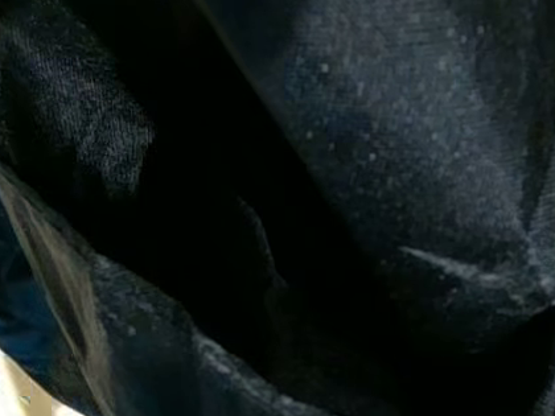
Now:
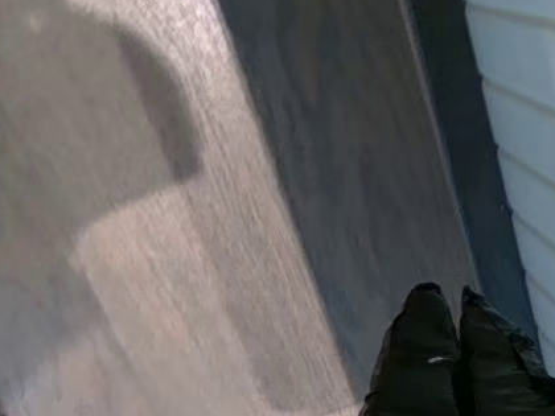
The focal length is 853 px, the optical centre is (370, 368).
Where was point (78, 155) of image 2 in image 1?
out of view
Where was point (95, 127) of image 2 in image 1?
out of view
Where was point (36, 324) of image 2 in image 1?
out of view
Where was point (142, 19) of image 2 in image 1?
out of view
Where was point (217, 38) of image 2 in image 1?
out of view
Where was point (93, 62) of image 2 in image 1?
out of view
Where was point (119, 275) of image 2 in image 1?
out of view
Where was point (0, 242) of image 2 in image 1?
out of view
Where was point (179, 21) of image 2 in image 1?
out of view
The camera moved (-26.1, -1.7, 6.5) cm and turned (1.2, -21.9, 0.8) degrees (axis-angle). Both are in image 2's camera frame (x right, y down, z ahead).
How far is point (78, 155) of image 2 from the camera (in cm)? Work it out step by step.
Same point in image 1: out of view, so can't triangulate
Depth ≈ 48.8 cm
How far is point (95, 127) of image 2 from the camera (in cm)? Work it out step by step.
Same point in image 1: out of view, so can't triangulate
Depth ≈ 48.4 cm
